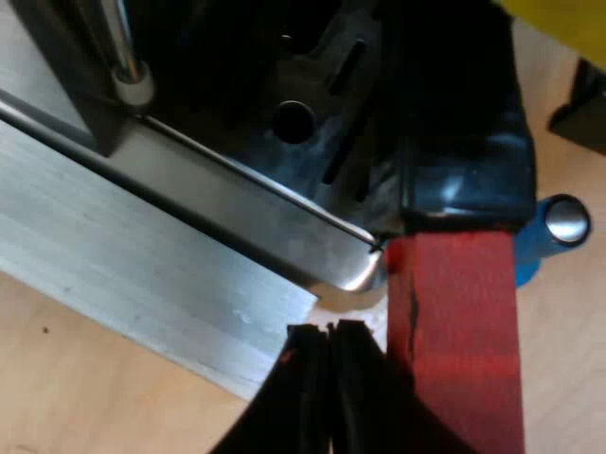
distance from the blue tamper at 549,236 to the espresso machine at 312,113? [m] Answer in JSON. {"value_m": 0.113}
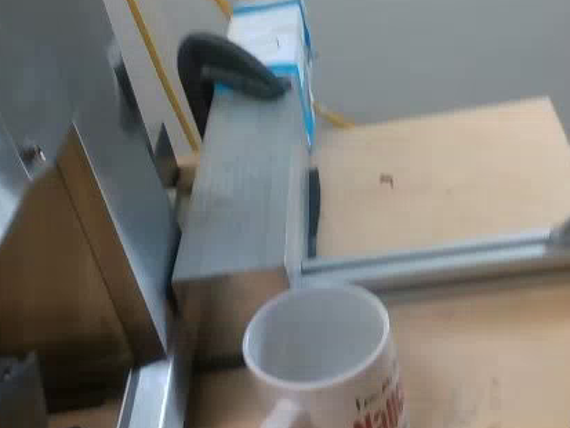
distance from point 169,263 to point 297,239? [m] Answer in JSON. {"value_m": 0.096}
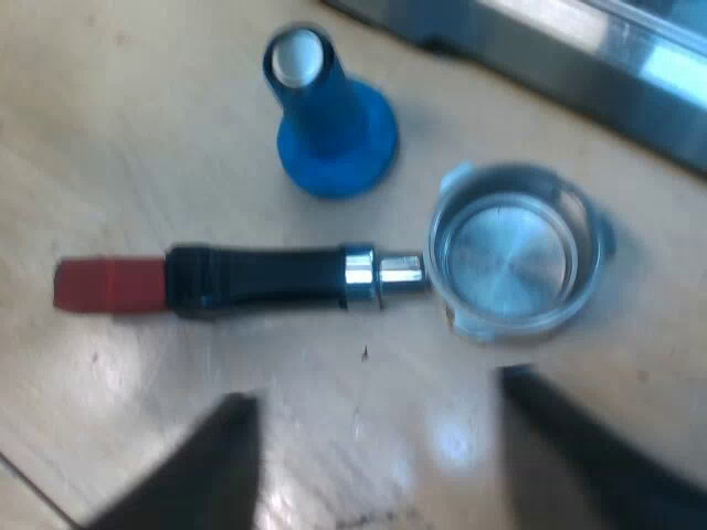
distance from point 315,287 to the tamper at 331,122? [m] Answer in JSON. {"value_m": 0.061}
